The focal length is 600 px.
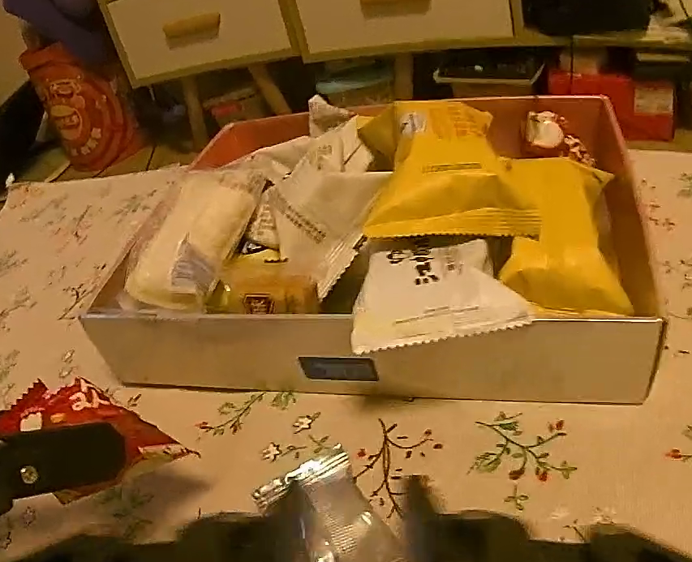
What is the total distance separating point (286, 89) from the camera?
3.851ft

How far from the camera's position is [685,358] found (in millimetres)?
230

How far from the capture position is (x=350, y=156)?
32.3cm

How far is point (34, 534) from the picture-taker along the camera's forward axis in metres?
0.233

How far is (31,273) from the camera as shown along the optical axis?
421mm

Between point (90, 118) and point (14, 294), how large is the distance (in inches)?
41.87

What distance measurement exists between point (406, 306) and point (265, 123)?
0.230 metres

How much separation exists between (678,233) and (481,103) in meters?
0.140

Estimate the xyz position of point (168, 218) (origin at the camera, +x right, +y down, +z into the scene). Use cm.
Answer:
(-8.5, -3.1, 28.1)

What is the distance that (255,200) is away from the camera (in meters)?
0.309

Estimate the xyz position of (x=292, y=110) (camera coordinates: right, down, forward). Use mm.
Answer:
(-109, -350, 1203)

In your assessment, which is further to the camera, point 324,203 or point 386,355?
point 324,203

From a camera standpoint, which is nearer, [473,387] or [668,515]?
[668,515]

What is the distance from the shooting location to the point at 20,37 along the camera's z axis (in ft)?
4.789

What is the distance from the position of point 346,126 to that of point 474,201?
11.1 cm

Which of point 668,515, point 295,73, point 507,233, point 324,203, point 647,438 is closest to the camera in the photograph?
point 668,515

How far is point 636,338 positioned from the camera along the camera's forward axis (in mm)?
196
